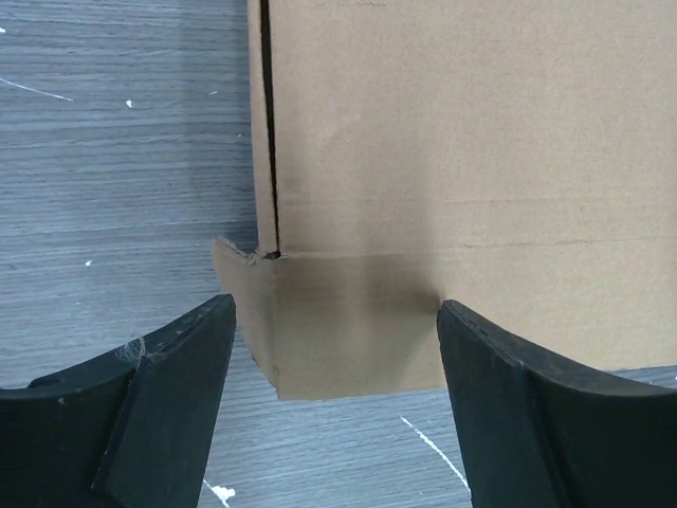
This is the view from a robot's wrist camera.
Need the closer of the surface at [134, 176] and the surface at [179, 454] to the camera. the surface at [179, 454]
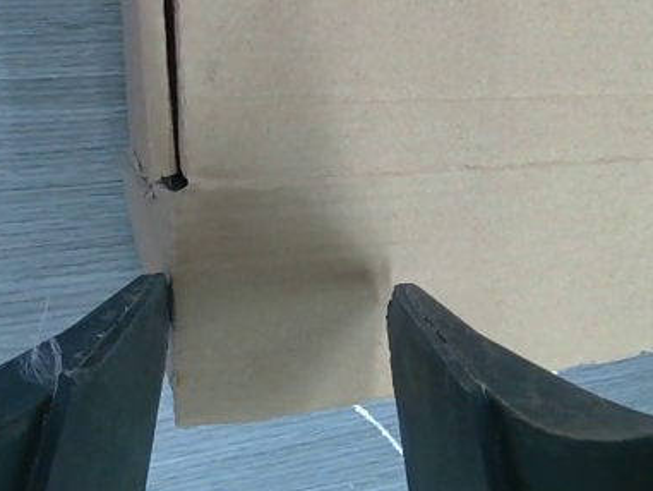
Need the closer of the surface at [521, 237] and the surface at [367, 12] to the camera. the surface at [367, 12]
